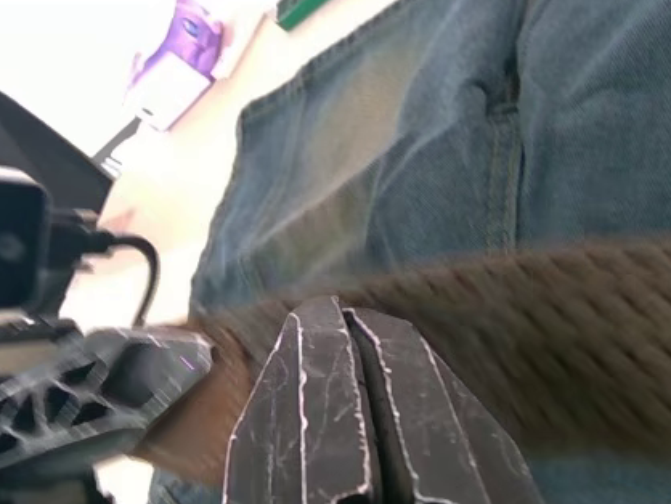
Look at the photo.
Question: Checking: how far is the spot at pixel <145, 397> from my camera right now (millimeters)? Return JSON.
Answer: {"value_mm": 130}

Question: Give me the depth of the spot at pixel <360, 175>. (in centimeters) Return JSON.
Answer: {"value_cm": 33.7}

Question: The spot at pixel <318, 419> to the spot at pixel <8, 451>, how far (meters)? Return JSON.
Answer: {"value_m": 0.108}

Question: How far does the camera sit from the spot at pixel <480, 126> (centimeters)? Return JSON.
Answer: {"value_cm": 27.9}

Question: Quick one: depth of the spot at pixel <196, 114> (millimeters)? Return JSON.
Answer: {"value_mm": 646}

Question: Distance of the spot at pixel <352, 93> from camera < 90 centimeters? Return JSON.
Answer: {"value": true}

